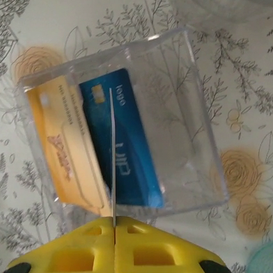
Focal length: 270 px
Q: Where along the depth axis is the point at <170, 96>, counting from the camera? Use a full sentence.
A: The point at <170, 96> lies at roughly 8.4 inches from the camera.
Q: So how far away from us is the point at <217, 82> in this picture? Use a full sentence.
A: The z-distance from the camera to the point at <217, 82> is 8.5 inches.
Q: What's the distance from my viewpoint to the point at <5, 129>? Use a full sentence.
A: The z-distance from the camera to the point at <5, 129> is 7.9 inches.
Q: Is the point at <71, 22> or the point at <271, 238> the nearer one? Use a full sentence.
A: Out of the point at <71, 22> and the point at <271, 238>, closest to the camera is the point at <71, 22>.
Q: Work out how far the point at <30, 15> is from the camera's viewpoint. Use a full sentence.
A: The distance between the lens and the point at <30, 15> is 7.6 inches.
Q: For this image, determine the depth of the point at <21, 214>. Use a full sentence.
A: The range from the camera to the point at <21, 214> is 8.3 inches.
